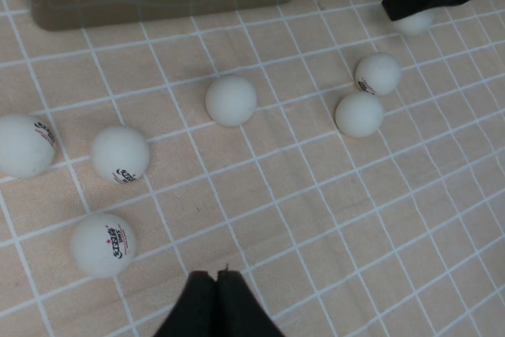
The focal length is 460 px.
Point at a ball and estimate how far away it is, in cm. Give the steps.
Location: (19, 141)
Edges: (19, 114), (19, 177)
Size in pixels = 177 - 114 = 63 px
Physical size ≈ 3.8 cm
Depth = focal length * physical size / size in pixels = 460 * 3.8 / 63 = 27.7 cm
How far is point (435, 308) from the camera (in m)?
0.419
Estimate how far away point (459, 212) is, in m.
0.468
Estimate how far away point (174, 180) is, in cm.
35.1
